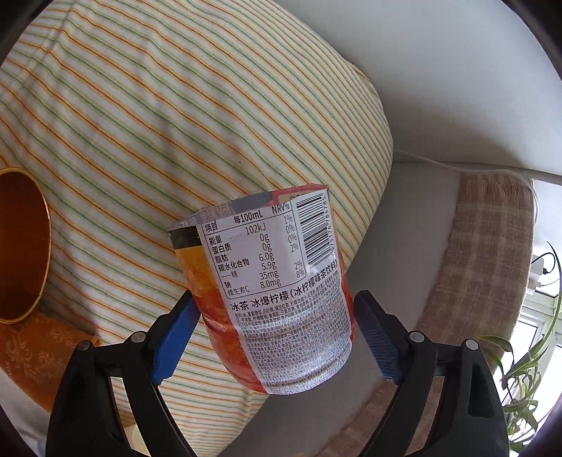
Which lies at the greater depth: the point at (139,198) or the point at (221,252)?

the point at (139,198)

The point at (433,164): more than 20 cm from the lens or not?

yes

Camera distance of the point at (122,136)? Report lengths in centimeters.

8.4 cm

